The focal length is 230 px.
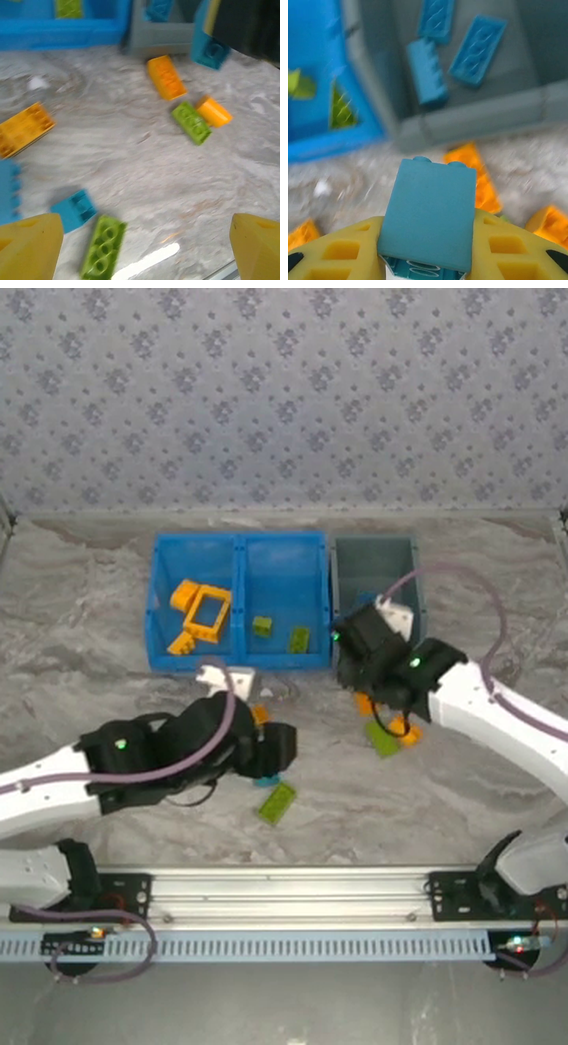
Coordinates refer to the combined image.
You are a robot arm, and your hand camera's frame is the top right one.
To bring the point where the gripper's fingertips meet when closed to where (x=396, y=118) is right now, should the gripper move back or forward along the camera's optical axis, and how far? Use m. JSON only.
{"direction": "forward", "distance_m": 0.084}

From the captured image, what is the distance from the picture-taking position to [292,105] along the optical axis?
276 mm

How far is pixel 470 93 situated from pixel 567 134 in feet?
0.33

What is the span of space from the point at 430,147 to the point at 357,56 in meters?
0.09

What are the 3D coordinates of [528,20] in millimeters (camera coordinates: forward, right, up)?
(221, 97, 116)

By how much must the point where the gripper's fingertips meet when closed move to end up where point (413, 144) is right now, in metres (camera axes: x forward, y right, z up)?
(0.099, -0.011, 0.031)

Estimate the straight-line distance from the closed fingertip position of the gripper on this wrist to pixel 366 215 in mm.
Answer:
172

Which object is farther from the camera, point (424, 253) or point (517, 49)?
point (517, 49)

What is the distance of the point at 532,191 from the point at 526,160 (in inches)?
1.18

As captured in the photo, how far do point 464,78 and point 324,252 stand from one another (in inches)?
7.63

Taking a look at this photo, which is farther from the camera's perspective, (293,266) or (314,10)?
(314,10)

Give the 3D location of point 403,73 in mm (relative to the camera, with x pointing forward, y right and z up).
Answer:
(239, -26, 70)

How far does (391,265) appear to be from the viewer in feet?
0.21

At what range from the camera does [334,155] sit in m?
0.26

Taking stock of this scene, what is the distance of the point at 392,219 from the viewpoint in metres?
0.08

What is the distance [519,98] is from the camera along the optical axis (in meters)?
0.17

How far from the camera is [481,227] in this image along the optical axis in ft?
0.25

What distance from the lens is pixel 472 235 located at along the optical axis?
0.238 ft

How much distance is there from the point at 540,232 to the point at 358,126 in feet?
0.57

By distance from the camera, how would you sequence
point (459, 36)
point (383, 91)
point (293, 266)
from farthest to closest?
point (459, 36), point (383, 91), point (293, 266)

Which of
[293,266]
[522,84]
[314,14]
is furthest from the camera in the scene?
[314,14]

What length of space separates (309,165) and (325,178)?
1.10 inches

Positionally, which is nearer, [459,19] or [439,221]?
[439,221]

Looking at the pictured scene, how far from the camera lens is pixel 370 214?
24.4cm

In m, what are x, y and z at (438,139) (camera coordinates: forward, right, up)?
(0.190, 0.008, 0.000)

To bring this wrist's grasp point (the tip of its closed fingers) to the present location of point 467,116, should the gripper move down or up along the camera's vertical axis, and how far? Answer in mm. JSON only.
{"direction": "up", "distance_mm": 54}

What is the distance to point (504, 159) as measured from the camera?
0.740 feet
